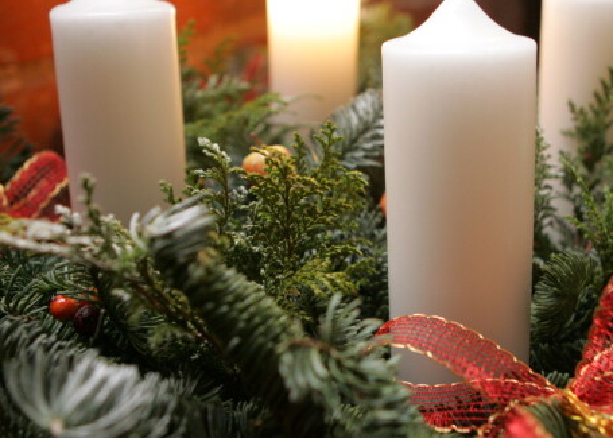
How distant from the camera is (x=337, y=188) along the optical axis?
0.49 metres

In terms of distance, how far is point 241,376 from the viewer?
0.41 meters

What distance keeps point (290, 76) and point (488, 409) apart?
1.25ft

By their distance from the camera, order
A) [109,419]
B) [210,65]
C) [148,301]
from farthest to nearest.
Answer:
[210,65], [148,301], [109,419]

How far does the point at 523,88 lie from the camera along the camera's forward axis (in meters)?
0.44

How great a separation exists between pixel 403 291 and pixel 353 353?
0.10 metres

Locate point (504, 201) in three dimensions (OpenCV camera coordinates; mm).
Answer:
(102, -9, 446)

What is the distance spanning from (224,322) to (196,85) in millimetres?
438

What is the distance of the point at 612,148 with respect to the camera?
0.63 metres

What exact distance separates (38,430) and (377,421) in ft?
0.48

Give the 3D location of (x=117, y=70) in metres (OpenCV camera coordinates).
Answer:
(-0.12, -0.10, 0.57)

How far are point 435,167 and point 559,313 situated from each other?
0.42 feet

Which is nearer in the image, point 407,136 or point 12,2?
point 407,136

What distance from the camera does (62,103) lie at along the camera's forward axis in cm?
59

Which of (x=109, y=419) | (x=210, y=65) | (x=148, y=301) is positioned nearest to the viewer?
(x=109, y=419)

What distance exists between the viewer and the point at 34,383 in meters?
0.34

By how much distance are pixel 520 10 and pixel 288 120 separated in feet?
4.40

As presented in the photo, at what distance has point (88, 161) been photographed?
59 cm

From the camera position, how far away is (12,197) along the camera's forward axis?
25.1 inches

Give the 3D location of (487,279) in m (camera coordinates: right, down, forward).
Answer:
(0.09, 0.03, 0.45)

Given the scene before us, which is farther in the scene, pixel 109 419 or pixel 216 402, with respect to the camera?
pixel 216 402

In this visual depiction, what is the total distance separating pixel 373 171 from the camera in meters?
0.65

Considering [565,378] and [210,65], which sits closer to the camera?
[565,378]
